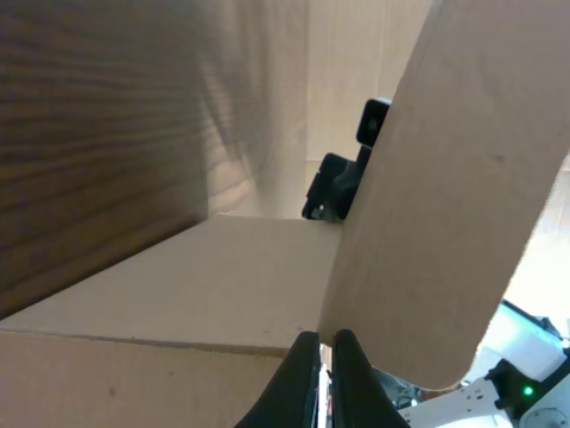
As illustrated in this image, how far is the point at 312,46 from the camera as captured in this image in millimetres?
901

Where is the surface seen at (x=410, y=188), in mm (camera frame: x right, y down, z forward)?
(31, -6, 93)

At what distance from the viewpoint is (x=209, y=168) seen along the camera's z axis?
0.310 meters

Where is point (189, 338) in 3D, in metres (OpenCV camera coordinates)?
(-0.026, 0.034, 0.110)

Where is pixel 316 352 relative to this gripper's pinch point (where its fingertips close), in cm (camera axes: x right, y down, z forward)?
(-0.2, -0.4, -1.4)

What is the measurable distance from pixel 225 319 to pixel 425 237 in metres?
0.066

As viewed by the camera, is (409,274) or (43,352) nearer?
(409,274)

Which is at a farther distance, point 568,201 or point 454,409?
point 568,201

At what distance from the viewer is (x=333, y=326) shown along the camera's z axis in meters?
0.102

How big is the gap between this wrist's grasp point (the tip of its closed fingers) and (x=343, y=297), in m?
0.015

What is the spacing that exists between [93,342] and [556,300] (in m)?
1.180

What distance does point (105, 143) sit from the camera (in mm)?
179

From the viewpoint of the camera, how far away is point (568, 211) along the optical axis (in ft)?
2.941

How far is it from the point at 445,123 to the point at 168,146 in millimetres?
184

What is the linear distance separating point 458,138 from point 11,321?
0.463ft

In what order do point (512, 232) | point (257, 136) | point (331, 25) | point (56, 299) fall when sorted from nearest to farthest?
point (512, 232) < point (56, 299) < point (257, 136) < point (331, 25)

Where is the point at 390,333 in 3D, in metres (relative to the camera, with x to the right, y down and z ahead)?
(0.028, 0.032, 0.100)

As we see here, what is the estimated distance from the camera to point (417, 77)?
0.090 metres

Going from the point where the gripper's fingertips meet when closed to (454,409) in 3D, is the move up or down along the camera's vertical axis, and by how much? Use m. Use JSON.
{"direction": "down", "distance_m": 0.230}

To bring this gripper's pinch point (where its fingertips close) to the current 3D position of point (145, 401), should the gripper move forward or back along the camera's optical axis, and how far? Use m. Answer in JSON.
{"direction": "forward", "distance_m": 0.018}

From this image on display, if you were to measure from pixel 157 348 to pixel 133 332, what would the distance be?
11 millimetres

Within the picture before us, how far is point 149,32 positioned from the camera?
0.210m

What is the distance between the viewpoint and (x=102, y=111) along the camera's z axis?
17.6 cm

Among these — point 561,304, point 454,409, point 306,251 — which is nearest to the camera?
point 306,251

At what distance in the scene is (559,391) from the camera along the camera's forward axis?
0.424 meters

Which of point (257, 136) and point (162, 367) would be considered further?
point (257, 136)
